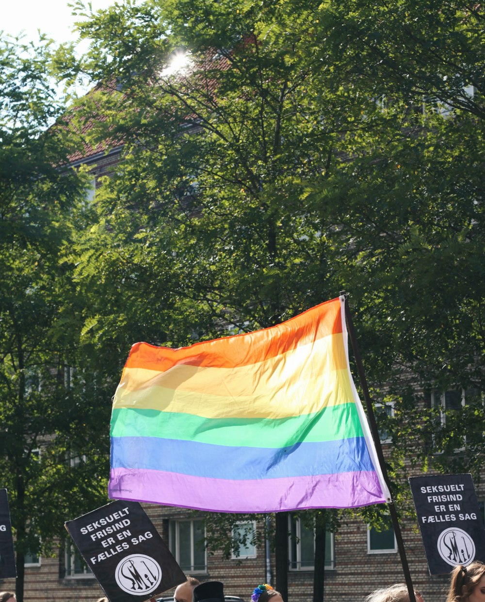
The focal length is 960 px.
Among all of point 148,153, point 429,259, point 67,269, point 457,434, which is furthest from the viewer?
point 67,269

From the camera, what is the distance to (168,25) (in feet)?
58.2

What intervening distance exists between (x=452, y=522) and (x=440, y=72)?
8.78 metres

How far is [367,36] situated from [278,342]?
877 cm

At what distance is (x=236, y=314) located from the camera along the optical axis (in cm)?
1786

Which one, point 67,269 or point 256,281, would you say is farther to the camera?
point 67,269

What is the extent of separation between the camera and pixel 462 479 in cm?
862

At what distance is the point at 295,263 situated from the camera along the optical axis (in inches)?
658

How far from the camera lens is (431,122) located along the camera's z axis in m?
17.2

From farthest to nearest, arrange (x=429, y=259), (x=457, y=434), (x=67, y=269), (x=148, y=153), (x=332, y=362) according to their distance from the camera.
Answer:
(x=67, y=269) → (x=148, y=153) → (x=457, y=434) → (x=429, y=259) → (x=332, y=362)

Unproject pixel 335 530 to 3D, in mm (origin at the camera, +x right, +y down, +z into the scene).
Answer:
(1692, 4165, 17406)

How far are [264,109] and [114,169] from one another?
3.18 meters

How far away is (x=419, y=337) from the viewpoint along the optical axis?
14539mm

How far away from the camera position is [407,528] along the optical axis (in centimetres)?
2488

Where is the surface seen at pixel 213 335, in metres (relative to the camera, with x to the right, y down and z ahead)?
(-0.54, 0.64, 17.78)

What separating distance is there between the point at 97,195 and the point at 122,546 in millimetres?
12307

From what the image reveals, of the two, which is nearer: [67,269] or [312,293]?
[312,293]

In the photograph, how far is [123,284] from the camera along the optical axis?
17.2m

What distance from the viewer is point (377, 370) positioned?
1521 centimetres

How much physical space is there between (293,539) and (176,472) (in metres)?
12.3

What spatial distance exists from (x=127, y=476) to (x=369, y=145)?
38.5 ft

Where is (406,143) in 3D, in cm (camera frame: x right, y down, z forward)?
(264, -252, 1542)

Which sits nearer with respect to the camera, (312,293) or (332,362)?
(332,362)
